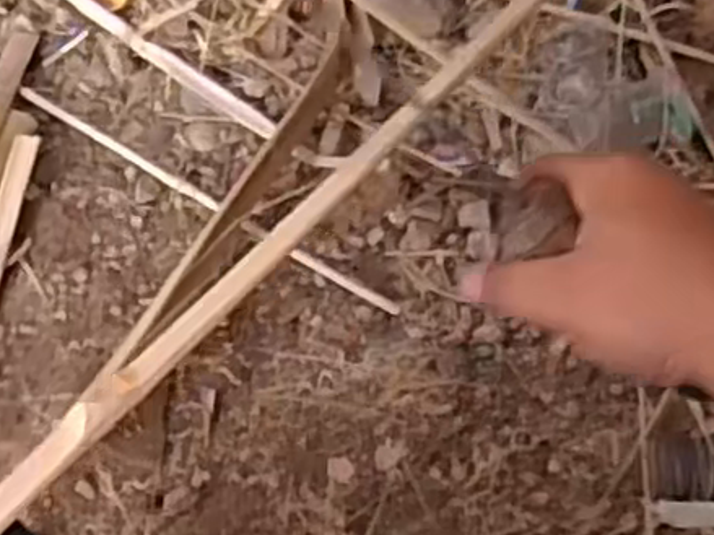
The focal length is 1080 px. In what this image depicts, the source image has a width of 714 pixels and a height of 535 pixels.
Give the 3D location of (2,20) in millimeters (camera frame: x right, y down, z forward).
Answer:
(-325, -227, 975)

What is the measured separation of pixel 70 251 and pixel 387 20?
344 mm

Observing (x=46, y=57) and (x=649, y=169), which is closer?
(x=649, y=169)

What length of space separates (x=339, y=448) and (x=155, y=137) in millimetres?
322

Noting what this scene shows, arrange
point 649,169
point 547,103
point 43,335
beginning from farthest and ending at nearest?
point 547,103 → point 43,335 → point 649,169

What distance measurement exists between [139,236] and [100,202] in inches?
1.95

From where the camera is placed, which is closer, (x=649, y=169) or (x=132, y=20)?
(x=649, y=169)

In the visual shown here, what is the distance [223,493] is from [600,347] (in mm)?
490

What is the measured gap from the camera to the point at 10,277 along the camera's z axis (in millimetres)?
875

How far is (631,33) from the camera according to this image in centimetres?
98.0

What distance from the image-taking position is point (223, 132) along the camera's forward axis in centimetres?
94.8

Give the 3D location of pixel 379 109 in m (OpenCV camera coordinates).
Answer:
(0.020, -0.140, 0.955)

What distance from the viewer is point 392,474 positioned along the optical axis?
33.00 inches

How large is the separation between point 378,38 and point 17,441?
0.457 m

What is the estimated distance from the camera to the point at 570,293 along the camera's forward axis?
16.00 inches

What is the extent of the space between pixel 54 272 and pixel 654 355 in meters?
0.612

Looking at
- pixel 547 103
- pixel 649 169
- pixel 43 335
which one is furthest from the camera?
pixel 547 103

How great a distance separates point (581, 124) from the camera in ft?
3.049

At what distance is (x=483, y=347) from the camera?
879 millimetres

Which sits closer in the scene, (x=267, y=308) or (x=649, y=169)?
(x=649, y=169)

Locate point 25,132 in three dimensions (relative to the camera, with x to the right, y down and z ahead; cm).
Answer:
(-29.0, -11.8, 93.2)

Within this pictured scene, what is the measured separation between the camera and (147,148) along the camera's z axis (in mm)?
945

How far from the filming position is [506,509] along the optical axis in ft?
2.714
